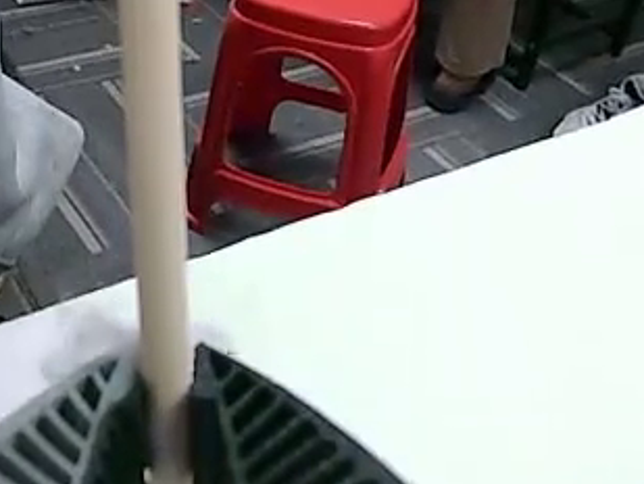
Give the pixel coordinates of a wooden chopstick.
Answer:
(151, 1)

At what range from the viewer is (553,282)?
0.513 meters

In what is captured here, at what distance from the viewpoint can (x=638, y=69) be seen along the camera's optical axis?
6.947 ft

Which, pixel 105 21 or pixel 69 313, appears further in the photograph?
pixel 105 21

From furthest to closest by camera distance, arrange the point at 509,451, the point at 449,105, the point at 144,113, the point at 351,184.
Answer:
the point at 449,105 > the point at 351,184 > the point at 509,451 > the point at 144,113

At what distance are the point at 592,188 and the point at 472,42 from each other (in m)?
1.257

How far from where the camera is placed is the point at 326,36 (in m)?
1.328

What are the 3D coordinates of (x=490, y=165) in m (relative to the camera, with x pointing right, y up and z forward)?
(0.101, 0.046, 0.581)

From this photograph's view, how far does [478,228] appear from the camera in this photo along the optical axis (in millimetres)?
537

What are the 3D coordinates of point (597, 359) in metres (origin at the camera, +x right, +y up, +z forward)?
(0.131, -0.056, 0.478)

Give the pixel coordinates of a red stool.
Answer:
(305,63)

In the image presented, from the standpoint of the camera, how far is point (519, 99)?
196.7 cm

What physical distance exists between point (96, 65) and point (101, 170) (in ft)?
1.111

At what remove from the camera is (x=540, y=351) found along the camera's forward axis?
1.565ft

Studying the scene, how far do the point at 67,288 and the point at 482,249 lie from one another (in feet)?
3.241

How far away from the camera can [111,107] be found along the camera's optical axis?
175.7 cm

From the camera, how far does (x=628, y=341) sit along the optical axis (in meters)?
0.491

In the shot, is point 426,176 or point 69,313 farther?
point 426,176

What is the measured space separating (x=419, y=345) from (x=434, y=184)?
128 millimetres
